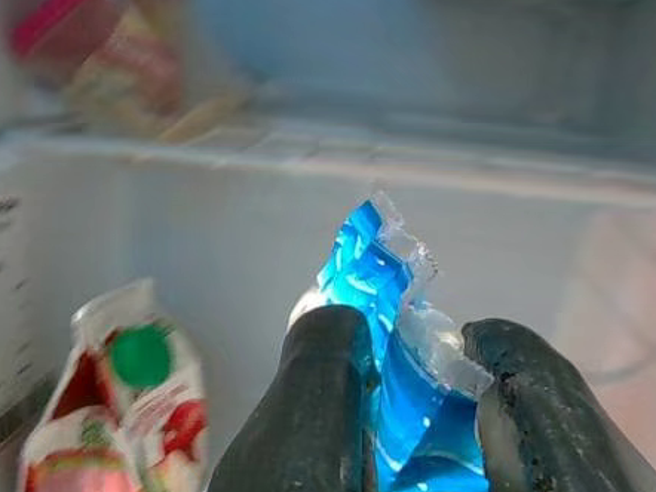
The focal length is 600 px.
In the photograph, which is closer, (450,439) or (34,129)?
(450,439)

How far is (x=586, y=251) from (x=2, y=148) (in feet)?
0.95

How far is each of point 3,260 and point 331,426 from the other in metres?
0.25

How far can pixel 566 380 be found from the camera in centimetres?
7.1

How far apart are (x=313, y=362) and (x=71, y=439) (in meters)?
0.23

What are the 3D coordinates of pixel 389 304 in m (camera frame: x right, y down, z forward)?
(0.011, 0.010, 0.101)

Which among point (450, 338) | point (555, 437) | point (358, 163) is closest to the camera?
point (555, 437)

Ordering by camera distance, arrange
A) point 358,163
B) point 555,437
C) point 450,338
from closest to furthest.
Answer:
point 555,437, point 450,338, point 358,163

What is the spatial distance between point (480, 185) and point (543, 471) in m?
0.19

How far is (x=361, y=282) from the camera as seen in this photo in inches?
4.43

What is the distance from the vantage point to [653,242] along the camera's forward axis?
11.66 inches

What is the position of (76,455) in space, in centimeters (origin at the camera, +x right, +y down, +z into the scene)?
(-11.1, 9.3, 26.7)

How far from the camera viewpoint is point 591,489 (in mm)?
57

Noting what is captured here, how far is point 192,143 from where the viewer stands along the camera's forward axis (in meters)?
0.26

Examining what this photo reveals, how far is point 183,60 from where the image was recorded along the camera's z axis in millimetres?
281

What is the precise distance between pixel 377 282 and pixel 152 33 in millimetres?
200

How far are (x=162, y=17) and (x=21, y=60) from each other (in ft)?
0.20

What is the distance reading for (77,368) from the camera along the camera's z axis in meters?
0.27

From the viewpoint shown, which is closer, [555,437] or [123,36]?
[555,437]

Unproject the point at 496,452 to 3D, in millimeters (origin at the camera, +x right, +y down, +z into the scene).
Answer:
(20, 25, 69)

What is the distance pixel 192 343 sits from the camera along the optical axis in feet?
1.09

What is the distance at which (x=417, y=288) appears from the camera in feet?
0.35

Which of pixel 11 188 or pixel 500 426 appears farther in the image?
pixel 11 188
